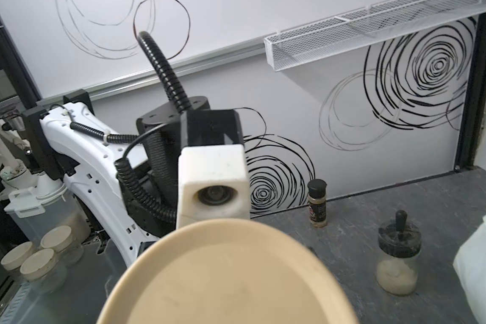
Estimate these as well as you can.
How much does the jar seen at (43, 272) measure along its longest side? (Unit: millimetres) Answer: Roughly 99 mm
